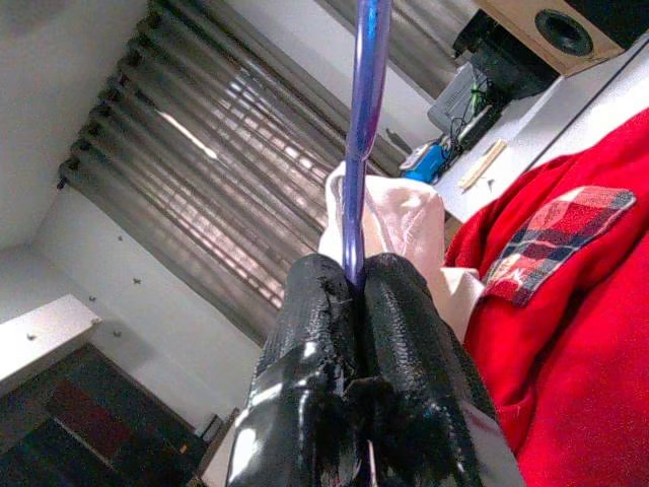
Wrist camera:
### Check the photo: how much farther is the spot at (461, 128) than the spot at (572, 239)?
about 108.5 cm

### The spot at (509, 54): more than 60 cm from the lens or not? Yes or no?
yes

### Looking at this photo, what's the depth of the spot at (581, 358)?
about 18.8 cm

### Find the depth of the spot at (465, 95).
about 132.7 cm

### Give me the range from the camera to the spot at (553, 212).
about 26.5 cm

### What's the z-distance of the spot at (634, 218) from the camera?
about 21.7 cm

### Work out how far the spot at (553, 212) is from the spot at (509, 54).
about 80.3 cm

